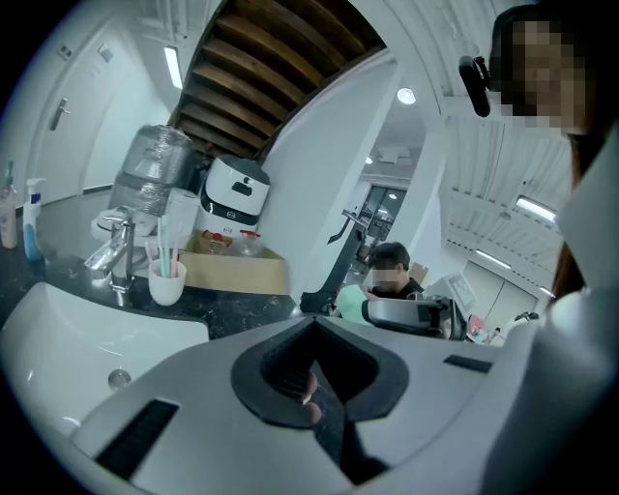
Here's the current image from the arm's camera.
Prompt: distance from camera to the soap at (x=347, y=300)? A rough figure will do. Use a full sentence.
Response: From where the picture was taken, the soap at (x=347, y=300) is about 162 mm away.

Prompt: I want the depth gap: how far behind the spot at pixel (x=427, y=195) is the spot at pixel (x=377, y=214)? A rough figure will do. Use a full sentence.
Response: The range offset of the spot at pixel (x=377, y=214) beyond the spot at pixel (x=427, y=195) is 5562 mm.

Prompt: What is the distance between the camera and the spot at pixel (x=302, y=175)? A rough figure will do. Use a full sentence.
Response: The spot at pixel (x=302, y=175) is at a depth of 1077 mm.

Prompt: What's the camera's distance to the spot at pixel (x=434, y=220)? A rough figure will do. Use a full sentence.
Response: From the viewpoint of this photo, the spot at pixel (x=434, y=220) is 5019 mm away.

